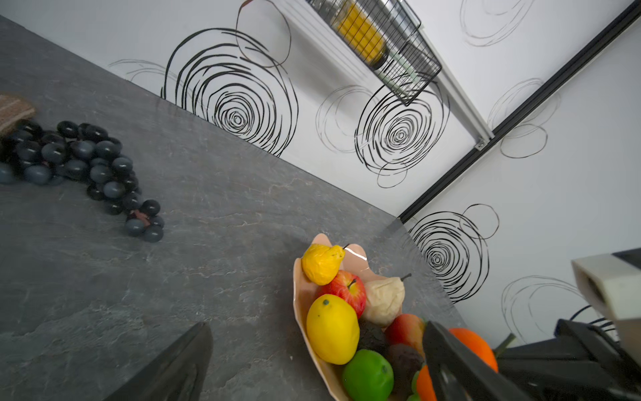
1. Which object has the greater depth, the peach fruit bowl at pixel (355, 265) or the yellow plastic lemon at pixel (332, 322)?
The peach fruit bowl
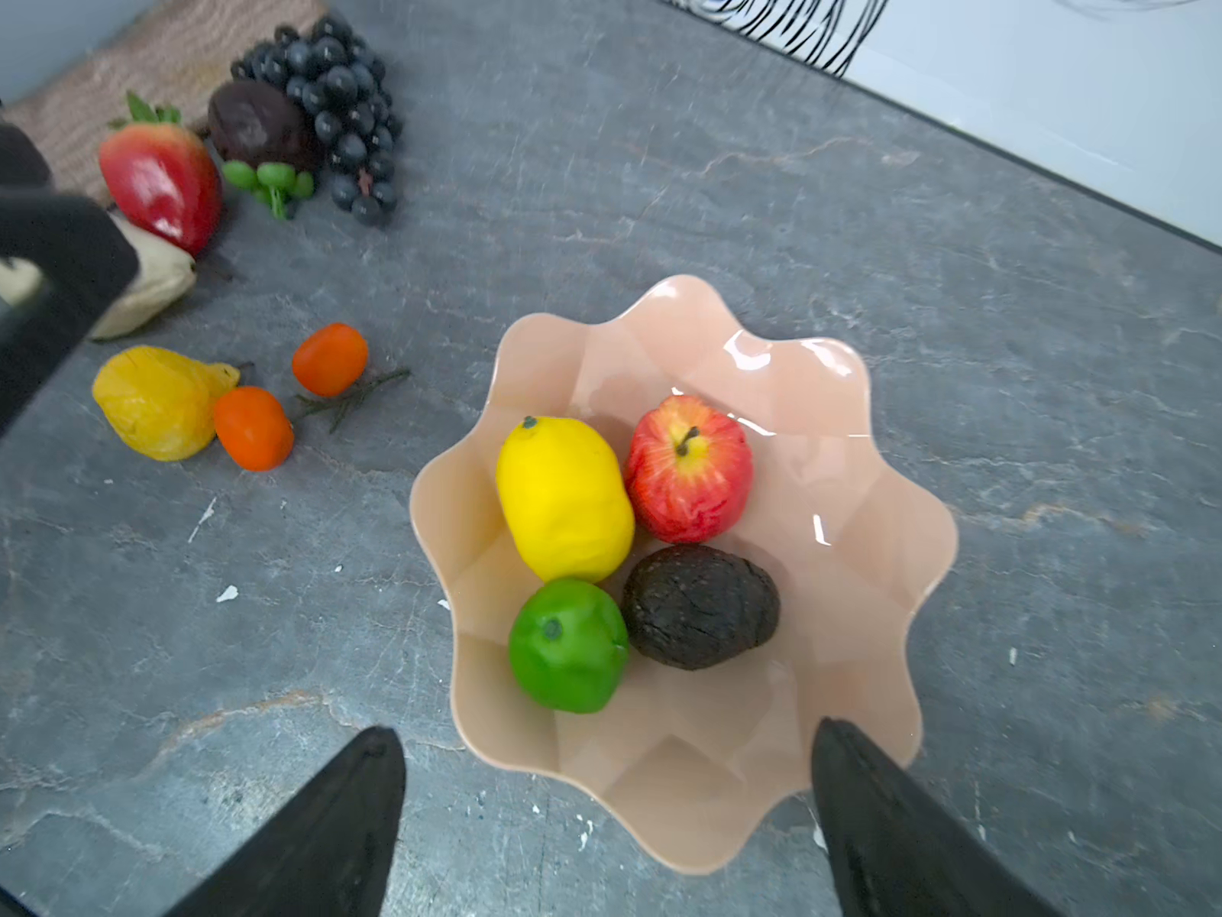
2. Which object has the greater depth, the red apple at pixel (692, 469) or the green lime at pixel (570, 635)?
The red apple
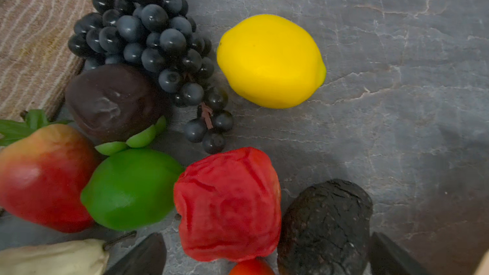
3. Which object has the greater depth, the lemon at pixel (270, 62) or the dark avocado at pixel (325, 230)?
The lemon
